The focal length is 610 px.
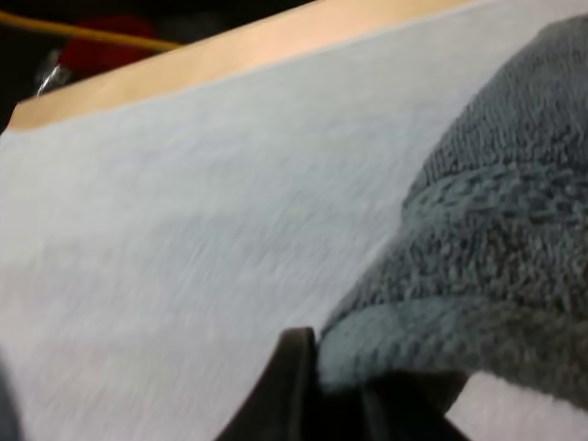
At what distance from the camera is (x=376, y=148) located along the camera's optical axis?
0.414 metres

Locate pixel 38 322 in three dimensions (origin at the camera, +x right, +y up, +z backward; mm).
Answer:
(-237, -95, -573)

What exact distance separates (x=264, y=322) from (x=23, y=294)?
309mm

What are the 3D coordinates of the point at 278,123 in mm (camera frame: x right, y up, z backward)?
(-12, 76, -479)

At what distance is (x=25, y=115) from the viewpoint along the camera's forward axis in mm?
739

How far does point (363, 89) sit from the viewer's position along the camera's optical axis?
44.0 centimetres

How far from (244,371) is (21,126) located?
1.569ft

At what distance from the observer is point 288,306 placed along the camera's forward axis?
410 mm

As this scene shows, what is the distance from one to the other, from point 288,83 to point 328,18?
0.061 meters

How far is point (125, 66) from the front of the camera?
2.129 feet

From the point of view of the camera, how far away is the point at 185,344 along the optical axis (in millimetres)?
453

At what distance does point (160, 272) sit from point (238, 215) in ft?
0.282

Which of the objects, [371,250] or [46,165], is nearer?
[371,250]

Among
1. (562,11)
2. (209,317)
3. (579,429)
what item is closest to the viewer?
(579,429)

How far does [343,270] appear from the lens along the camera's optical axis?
394mm

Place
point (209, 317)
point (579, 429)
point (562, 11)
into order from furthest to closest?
1. point (209, 317)
2. point (562, 11)
3. point (579, 429)

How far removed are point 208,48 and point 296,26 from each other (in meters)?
0.102

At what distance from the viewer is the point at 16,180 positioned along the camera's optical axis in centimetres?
69.9

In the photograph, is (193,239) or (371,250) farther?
(193,239)

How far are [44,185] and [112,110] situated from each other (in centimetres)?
11.3

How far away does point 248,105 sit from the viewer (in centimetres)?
50.8

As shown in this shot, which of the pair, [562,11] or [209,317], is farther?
[209,317]

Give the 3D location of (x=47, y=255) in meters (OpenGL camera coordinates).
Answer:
(-0.241, -0.034, -0.606)
